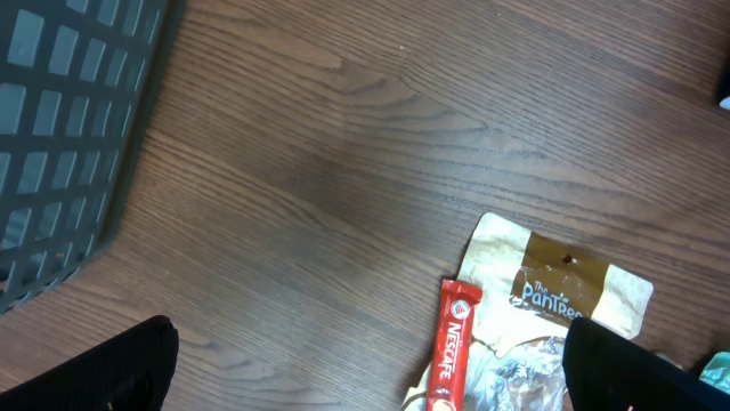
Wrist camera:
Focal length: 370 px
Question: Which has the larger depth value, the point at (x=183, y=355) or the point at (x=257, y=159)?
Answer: The point at (x=257, y=159).

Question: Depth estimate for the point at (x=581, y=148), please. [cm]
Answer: 30.4 centimetres.

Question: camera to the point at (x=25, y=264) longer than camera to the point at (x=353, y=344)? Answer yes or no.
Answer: No.

